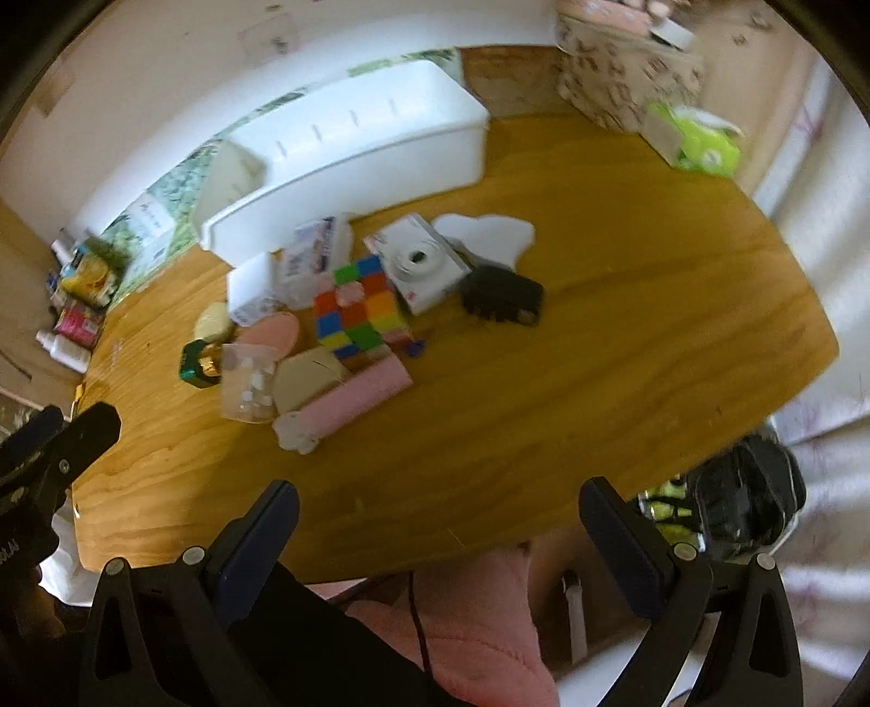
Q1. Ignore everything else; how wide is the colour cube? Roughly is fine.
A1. Approx. 2 inches

